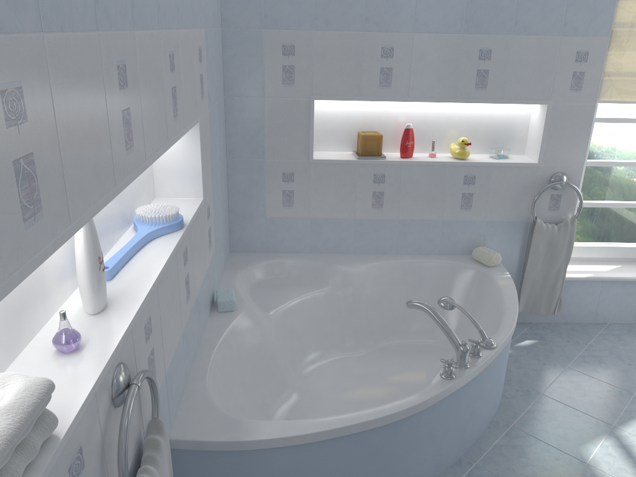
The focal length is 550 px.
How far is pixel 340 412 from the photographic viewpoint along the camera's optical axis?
8.37 feet

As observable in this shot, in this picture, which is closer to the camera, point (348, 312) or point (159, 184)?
point (159, 184)

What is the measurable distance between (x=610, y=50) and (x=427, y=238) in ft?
4.67

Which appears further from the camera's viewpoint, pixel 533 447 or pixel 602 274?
pixel 602 274

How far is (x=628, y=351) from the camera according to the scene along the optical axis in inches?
123

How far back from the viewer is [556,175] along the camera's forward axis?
121 inches

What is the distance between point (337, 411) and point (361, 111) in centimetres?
163

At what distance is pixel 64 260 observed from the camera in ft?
4.63

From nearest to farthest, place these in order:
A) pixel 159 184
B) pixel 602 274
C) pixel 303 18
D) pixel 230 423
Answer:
pixel 230 423 → pixel 159 184 → pixel 303 18 → pixel 602 274

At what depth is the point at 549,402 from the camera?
8.80ft

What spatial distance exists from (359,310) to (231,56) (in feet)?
4.93

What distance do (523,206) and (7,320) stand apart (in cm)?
272

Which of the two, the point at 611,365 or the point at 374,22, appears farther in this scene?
the point at 611,365

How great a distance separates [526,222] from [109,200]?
2.59 m

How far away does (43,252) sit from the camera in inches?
34.5

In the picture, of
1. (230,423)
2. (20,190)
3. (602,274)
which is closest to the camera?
(20,190)

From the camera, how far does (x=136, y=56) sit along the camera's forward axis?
53.8 inches

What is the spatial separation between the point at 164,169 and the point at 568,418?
2.15m

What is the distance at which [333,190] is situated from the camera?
3.08 meters

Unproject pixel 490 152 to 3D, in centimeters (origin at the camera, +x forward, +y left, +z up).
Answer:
(313, -98, 49)

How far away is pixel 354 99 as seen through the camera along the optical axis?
9.51 feet

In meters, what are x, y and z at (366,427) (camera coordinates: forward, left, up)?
(1.87, -0.16, -0.64)

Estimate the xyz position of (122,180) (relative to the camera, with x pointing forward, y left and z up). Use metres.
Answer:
(1.27, 0.45, 0.13)
